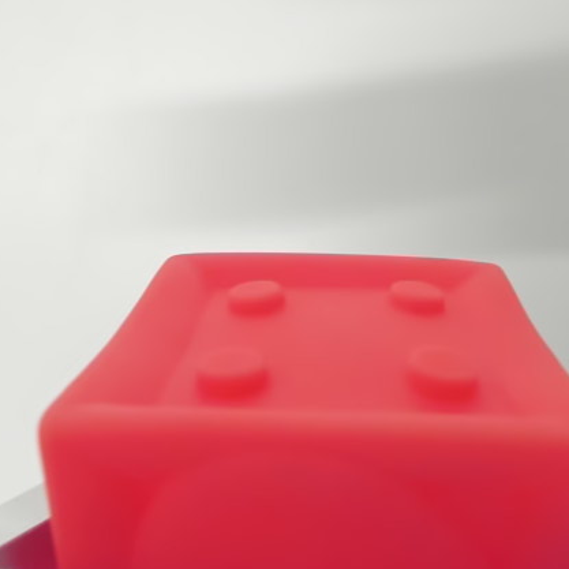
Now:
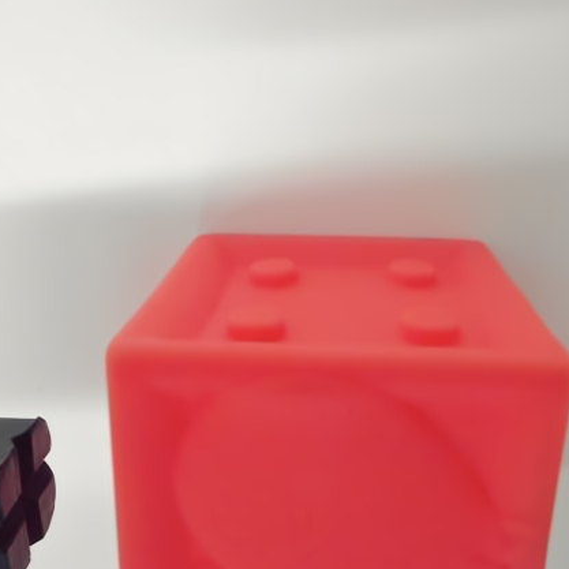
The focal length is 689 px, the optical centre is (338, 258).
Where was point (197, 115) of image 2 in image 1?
[261, 89]
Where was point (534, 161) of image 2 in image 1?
[442, 116]
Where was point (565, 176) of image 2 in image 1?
[459, 125]
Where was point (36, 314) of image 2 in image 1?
[168, 201]
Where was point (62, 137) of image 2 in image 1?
[188, 101]
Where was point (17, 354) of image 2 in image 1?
[156, 224]
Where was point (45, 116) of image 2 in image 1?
[180, 89]
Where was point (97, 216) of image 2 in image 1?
[205, 145]
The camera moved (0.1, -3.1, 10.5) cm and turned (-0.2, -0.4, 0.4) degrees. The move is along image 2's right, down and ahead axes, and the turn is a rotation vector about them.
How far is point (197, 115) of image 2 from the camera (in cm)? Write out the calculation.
In image 1: (261, 89)
Lens distortion: small
With the camera's turn undone = (261, 89) rotated by (0.2, 0.4, -0.4) degrees = (265, 87)
Shift in x = 265 - 197 = 68 px
Pixels from centre = 265 - 338 = -73 px
Depth = (focal length × move right - pixels from centre × move ahead) / shift = (689 × 0.1 - (-73) × 10.5) / 68 = (68.9 - (-766.5)) / 68 = 835.4 / 68 = 12.3 cm
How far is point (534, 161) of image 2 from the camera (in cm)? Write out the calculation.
In image 1: (442, 116)
Lens distortion: small
With the camera's turn undone = (442, 116) rotated by (0.2, 0.4, -0.4) degrees = (446, 113)
Shift in x = 446 - 534 = -88 px
Pixels from centre = 446 - 338 = 108 px
Depth = (focal length × move right - pixels from centre × move ahead) / shift = (689 × 0.1 - 108 × 10.5) / (-88) = (68.9 - 1134) / (-88) = -1065.1 / (-88) = 12.1 cm
